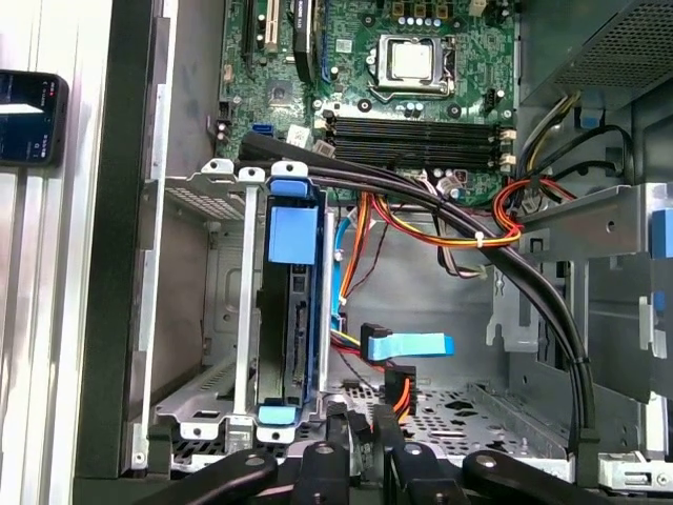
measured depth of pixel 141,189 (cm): 18
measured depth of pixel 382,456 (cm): 12
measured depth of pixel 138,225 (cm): 18
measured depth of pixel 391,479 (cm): 11
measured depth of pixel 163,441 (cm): 18
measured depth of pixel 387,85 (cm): 34
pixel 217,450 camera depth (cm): 19
